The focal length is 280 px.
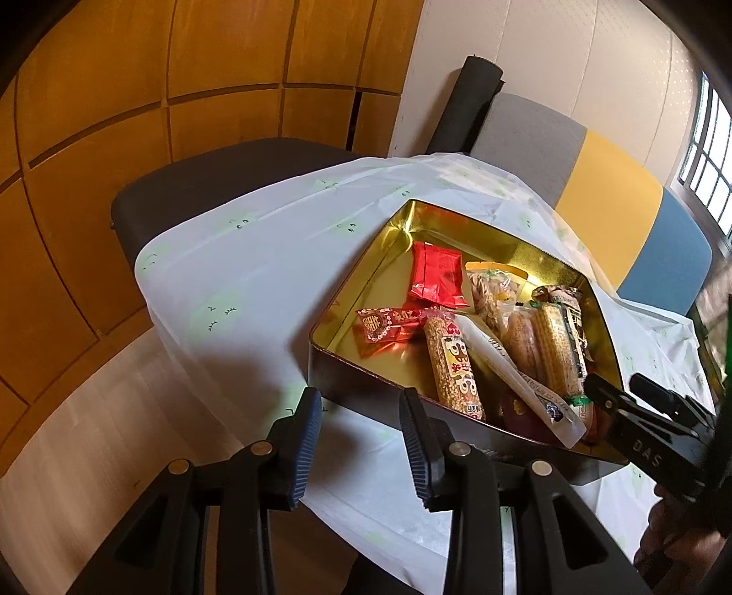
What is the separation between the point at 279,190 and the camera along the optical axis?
41.2cm

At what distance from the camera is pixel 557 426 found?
14.4 centimetres

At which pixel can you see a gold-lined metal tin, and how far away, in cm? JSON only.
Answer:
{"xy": [366, 293], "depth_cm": 27.6}

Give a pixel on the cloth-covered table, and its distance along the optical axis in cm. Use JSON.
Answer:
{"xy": [255, 274], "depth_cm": 27.1}

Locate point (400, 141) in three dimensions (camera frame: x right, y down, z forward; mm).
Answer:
(220, -962, 1289)

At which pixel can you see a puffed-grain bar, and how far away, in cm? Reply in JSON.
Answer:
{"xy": [450, 362], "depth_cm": 19.5}

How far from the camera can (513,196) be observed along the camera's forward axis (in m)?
0.677

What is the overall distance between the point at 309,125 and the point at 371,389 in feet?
3.365

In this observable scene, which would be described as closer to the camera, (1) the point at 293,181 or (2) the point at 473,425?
(2) the point at 473,425

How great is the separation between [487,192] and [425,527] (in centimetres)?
72.3

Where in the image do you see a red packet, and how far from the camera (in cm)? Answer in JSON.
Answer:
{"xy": [435, 274], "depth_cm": 28.7}

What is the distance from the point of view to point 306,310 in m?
0.250

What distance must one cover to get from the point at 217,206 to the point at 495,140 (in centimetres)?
99.1

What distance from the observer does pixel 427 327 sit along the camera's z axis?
22.3cm

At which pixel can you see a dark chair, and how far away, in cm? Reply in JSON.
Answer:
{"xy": [192, 182], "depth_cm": 41.8}

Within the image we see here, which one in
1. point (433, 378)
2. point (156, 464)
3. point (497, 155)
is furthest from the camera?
point (497, 155)

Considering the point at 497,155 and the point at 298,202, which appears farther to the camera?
the point at 497,155

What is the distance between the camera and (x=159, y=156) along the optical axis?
48.2 cm

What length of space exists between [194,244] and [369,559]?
1.183 ft

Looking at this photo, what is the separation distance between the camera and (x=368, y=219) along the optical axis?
37.7cm

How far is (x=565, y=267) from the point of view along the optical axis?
30.5 cm

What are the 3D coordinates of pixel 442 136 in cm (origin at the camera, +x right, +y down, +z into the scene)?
(35.3, -78.2, 97.8)
